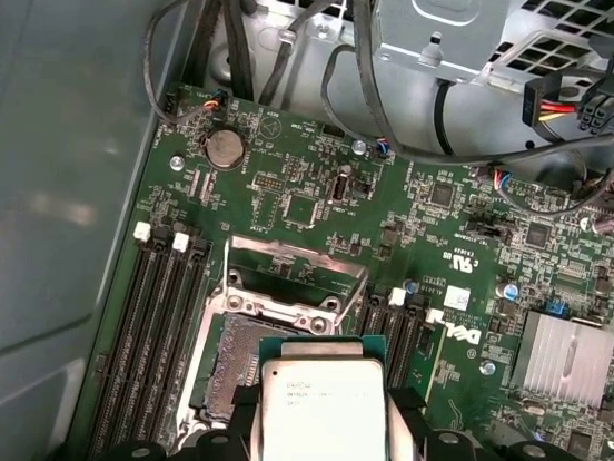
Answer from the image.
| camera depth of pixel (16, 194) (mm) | 135 |
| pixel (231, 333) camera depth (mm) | 236 |
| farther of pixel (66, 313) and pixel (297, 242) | pixel (297, 242) |
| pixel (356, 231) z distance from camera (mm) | 244 |
